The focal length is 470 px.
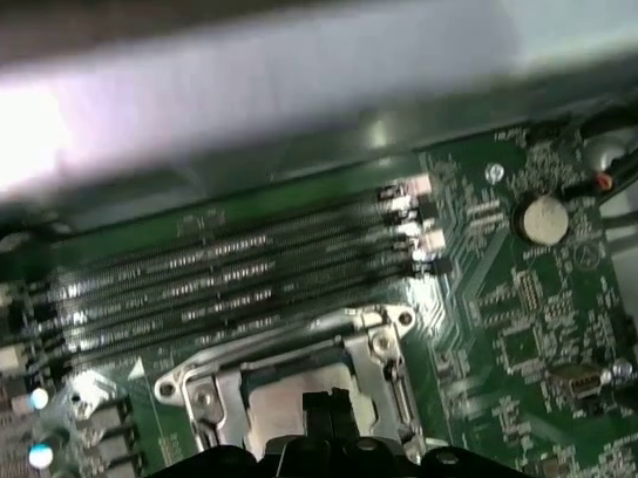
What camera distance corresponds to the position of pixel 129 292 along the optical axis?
0.545 ft

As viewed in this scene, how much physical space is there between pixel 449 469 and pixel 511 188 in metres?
0.128

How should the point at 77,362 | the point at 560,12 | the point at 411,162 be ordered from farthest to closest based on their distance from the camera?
the point at 411,162 > the point at 77,362 > the point at 560,12

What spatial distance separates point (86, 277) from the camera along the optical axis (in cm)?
16.4

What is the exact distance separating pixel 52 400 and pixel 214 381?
5.8 centimetres

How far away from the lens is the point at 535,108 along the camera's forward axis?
0.557 ft

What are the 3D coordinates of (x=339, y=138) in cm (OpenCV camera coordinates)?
(0.5, -2.7, 12.6)

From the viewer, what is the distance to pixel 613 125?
0.721ft

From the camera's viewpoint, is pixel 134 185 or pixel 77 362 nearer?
pixel 134 185

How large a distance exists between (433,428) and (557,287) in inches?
3.08

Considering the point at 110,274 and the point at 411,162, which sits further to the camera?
the point at 411,162

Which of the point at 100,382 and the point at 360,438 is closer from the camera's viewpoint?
the point at 360,438

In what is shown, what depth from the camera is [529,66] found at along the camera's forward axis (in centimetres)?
11.3

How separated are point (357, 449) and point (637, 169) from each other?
0.186 m

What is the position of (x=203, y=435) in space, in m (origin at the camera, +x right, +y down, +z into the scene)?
(-0.042, 0.072, 0.169)

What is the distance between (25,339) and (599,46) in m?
0.189

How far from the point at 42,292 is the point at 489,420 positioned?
178 mm

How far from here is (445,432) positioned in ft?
0.622

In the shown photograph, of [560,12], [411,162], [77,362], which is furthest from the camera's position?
[411,162]

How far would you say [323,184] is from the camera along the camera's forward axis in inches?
7.01

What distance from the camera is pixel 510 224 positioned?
7.65 inches

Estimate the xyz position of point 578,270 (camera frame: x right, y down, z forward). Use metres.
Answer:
(0.110, 0.013, 0.200)

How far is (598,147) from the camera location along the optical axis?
0.714 ft
